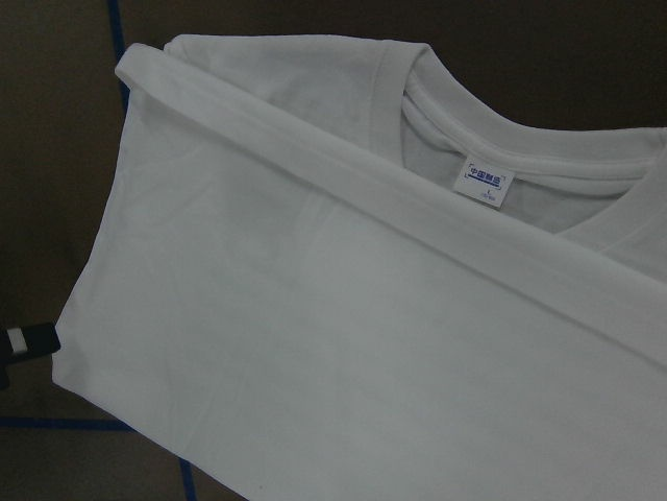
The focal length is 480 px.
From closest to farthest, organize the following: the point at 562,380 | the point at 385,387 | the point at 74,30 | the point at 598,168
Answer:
the point at 598,168 → the point at 562,380 → the point at 385,387 → the point at 74,30

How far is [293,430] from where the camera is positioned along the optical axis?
0.36 meters

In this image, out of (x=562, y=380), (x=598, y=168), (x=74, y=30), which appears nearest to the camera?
(x=598, y=168)

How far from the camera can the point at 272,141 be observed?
33.6cm

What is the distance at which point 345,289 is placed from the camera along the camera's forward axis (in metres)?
0.34

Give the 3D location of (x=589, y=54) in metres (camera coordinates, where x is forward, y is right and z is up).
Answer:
(0.276, 0.146, 0.111)

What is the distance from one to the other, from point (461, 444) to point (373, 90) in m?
0.24

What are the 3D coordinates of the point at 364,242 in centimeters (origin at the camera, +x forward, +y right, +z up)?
(32.7, 2.0, 0.4)

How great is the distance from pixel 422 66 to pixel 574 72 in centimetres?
8.8

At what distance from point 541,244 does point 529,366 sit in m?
0.08

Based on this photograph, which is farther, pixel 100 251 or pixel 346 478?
pixel 100 251

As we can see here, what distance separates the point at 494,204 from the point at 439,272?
0.182ft

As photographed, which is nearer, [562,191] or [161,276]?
[562,191]

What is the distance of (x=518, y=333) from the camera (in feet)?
1.00

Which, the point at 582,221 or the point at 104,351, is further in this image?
the point at 104,351

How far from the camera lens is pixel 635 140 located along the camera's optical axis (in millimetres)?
274

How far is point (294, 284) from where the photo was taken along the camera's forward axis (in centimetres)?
34.5

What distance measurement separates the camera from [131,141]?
1.221 ft

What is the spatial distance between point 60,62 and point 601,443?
1.565 feet

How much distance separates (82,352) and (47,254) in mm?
90

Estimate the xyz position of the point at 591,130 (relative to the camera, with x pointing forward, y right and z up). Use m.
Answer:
(0.280, 0.149, 0.069)

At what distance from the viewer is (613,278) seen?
285 millimetres

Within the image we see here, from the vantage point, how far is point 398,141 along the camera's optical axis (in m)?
0.31
